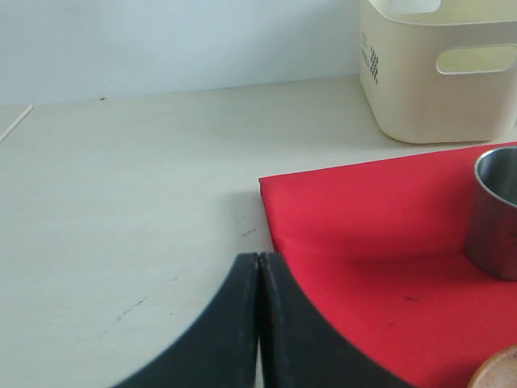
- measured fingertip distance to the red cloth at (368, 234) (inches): 9.8
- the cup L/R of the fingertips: right
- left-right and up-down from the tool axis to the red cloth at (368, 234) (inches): right 3.8 / down 3.9
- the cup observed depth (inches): 11.6
